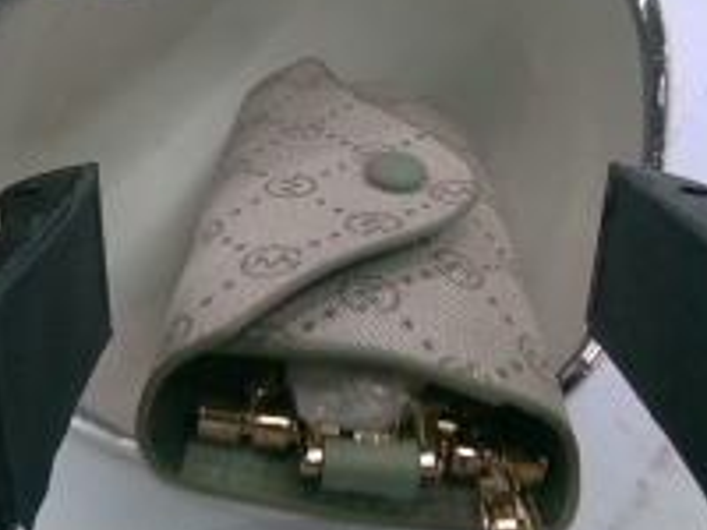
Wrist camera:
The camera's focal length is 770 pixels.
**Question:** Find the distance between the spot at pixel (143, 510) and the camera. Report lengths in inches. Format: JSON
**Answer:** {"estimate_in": 7.2}

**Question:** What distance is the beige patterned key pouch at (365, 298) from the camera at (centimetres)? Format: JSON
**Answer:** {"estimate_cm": 10.9}

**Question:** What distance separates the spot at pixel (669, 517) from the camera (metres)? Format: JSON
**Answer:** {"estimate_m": 0.190}

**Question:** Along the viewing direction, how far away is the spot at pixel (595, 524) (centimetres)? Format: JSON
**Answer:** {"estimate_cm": 19.0}

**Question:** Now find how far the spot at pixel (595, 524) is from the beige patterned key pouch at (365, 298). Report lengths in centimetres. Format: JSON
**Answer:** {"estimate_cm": 11.3}

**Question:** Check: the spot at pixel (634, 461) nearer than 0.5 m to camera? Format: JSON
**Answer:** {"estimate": true}

